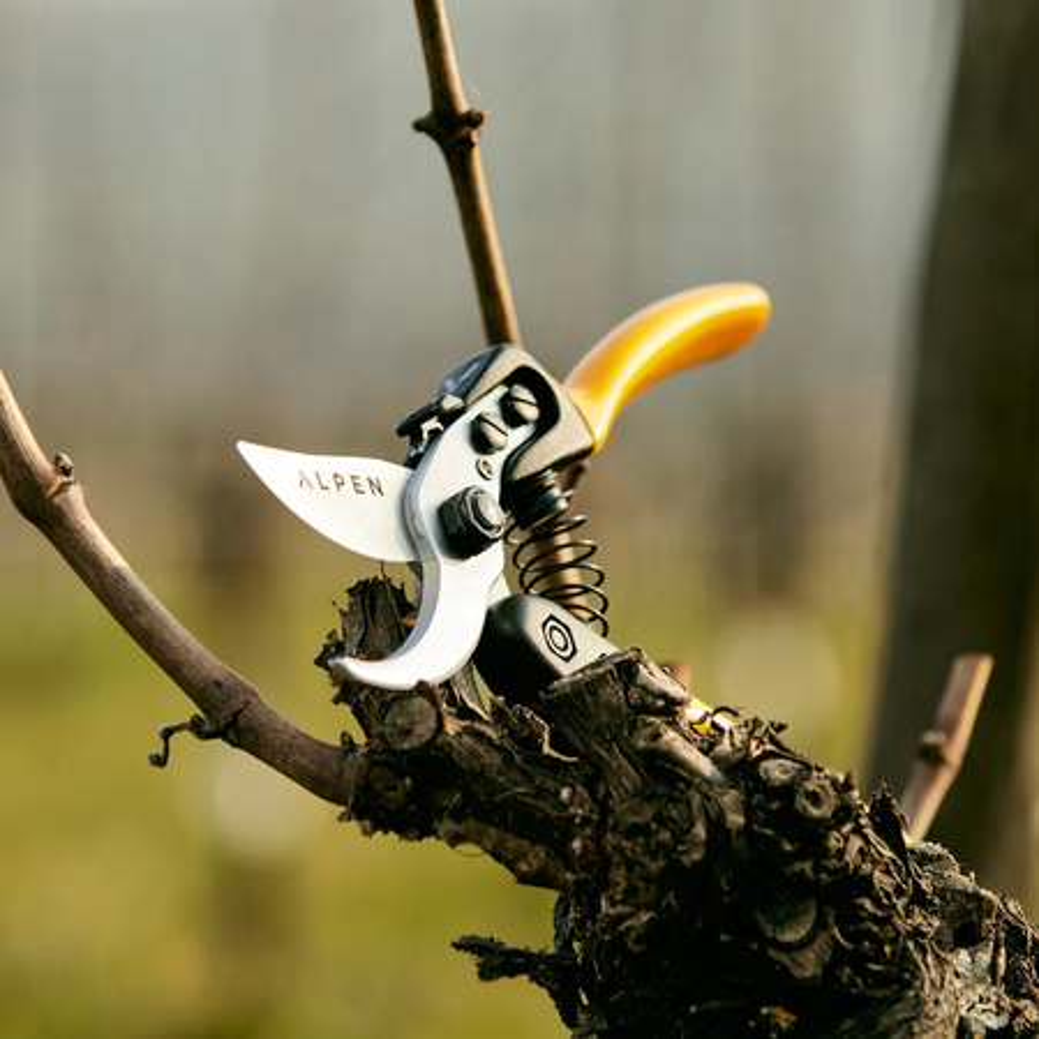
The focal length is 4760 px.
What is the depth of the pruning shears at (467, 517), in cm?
116.4
